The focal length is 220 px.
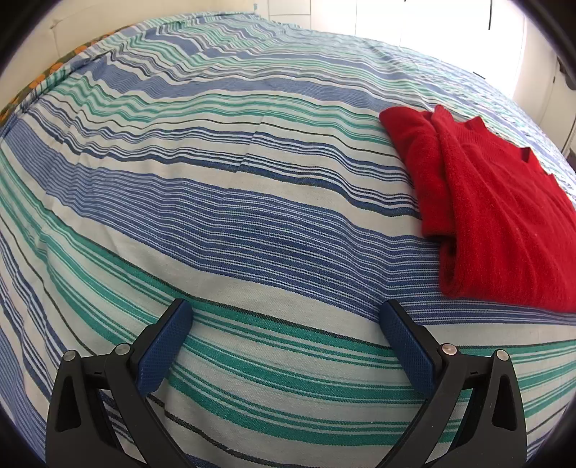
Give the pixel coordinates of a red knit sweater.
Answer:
(485, 201)

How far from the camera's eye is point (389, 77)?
12.58 inches

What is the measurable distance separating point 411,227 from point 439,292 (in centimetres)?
4.4

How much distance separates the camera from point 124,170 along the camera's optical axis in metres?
0.160

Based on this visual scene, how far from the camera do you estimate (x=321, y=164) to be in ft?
0.505

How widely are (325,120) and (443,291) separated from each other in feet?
0.585

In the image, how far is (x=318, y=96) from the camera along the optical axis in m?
0.226

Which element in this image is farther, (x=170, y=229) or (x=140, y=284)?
(x=170, y=229)

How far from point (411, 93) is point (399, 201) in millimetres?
294

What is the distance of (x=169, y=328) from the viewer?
0.253ft

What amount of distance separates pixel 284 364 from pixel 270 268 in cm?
4.7

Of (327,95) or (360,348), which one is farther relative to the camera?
(327,95)

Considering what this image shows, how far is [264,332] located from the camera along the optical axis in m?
0.089

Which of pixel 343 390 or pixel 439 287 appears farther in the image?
pixel 439 287

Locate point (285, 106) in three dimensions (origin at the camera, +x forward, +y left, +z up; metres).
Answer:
(0.207, 0.001, 0.140)

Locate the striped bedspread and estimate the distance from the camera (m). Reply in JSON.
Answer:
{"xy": [215, 201], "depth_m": 0.134}

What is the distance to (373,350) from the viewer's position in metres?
0.083

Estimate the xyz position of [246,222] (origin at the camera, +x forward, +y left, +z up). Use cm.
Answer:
(12.4, 2.2, 0.9)

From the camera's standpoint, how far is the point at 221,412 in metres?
0.067
